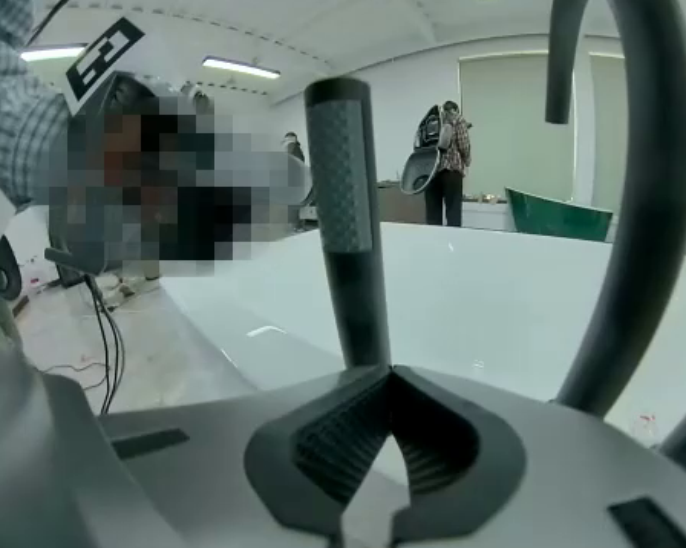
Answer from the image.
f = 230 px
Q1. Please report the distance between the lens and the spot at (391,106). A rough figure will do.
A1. 299 cm

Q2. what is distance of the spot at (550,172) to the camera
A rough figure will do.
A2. 205 cm

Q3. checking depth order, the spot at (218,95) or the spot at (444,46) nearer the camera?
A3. the spot at (444,46)

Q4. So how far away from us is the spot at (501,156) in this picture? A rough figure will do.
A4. 240 cm

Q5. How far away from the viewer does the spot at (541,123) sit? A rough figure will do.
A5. 190 cm

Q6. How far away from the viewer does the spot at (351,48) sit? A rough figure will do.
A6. 237 cm

